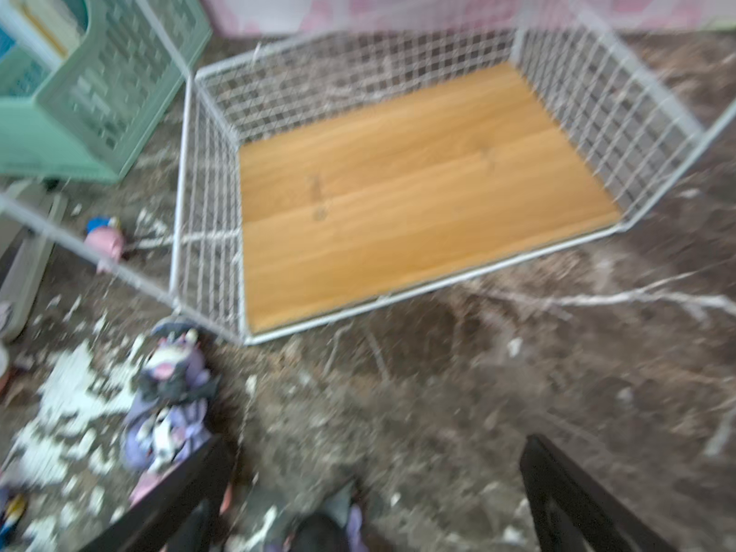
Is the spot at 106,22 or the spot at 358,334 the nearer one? The spot at 358,334
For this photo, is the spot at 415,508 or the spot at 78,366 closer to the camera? The spot at 415,508
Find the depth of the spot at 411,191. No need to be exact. 261 millimetres
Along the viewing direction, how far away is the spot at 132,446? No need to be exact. 198 millimetres
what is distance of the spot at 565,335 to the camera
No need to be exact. 208 millimetres
